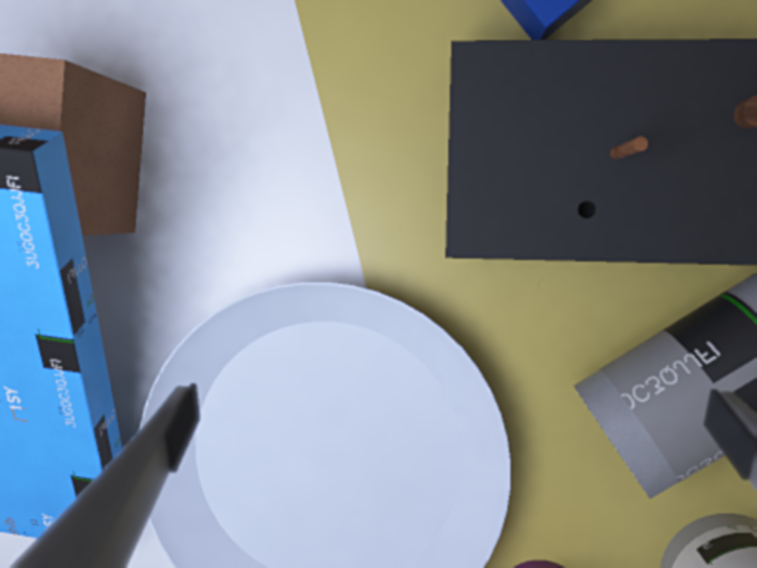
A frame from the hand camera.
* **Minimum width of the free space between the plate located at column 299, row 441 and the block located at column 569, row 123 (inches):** 1.2
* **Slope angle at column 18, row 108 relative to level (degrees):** 0
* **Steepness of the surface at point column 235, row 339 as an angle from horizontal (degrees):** 42
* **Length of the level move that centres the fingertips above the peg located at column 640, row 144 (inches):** 3.7
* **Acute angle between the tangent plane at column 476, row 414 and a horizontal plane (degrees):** 44
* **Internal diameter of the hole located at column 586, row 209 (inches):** 0.3
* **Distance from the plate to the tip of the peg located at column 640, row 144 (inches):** 1.6
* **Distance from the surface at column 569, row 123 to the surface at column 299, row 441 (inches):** 8.4
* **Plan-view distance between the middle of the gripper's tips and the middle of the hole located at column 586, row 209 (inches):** 2.7
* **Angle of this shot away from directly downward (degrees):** 8
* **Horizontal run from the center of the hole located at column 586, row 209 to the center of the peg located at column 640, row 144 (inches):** 1.1
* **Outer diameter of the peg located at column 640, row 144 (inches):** 0.2
